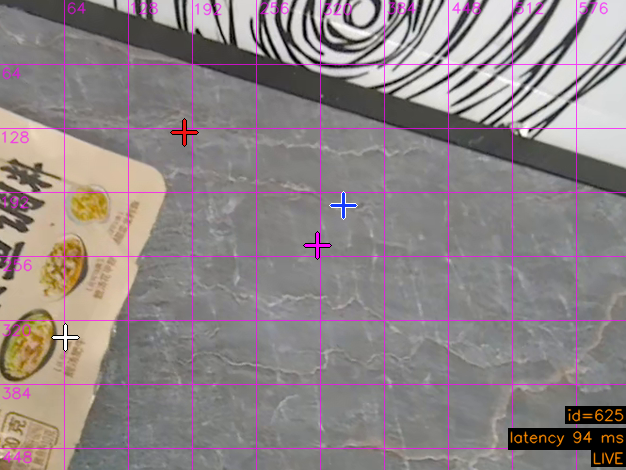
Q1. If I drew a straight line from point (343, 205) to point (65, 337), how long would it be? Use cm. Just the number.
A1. 17.5

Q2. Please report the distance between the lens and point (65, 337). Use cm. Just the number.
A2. 21.9

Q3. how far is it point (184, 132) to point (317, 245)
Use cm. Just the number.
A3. 8.5

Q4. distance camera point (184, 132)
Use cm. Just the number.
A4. 32.7

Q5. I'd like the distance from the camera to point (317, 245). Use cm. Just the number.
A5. 33.4

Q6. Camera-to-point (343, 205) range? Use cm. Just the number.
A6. 35.3

